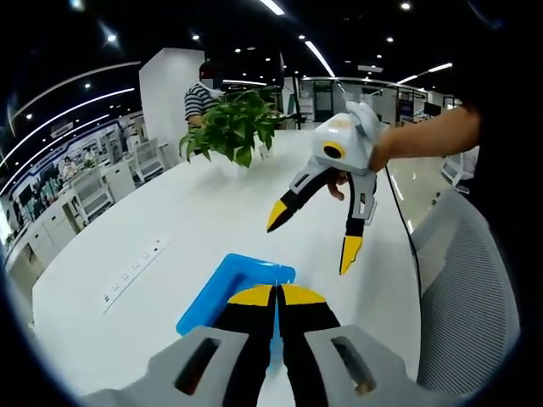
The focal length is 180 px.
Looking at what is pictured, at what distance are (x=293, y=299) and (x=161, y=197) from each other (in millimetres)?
753

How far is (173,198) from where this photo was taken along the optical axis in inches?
24.49

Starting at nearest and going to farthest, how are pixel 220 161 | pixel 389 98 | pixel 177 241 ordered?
1. pixel 177 241
2. pixel 220 161
3. pixel 389 98

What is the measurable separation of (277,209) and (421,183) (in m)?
3.128

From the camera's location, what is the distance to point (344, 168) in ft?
0.708

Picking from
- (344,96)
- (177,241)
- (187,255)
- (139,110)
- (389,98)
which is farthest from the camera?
(344,96)

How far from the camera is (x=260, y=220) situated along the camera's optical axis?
1.522 ft

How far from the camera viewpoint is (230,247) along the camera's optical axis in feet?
1.262

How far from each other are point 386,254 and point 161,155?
3.004 m

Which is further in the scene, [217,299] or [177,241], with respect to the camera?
[177,241]

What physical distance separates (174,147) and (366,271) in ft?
10.208

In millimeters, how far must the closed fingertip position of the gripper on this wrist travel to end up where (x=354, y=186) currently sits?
160

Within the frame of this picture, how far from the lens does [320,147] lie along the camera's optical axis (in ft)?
0.658

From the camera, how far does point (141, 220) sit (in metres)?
0.509

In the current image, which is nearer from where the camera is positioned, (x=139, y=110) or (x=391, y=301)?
(x=391, y=301)

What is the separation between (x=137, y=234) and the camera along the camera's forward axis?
17.27 inches

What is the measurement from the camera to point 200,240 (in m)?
0.410

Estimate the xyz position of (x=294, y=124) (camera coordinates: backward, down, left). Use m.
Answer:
(-2.039, -0.990, -0.234)

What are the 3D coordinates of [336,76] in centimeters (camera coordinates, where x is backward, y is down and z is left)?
(-463.6, -429.3, -202.9)

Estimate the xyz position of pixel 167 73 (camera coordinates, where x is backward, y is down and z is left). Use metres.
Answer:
(-2.012, -2.242, 1.839)

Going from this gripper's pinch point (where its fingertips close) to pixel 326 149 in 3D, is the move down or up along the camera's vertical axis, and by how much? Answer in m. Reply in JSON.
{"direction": "up", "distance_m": 0.122}

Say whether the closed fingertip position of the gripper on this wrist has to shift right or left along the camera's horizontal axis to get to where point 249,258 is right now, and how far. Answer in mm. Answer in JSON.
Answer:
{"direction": "left", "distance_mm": 47}

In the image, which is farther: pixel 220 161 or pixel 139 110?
pixel 139 110

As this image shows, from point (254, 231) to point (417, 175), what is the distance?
335.2 cm

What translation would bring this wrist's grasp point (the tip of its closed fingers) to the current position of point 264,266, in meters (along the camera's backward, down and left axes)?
(-0.164, 0.042, 0.022)

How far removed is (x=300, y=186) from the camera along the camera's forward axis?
0.250 m

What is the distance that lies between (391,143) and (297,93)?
182.1 cm
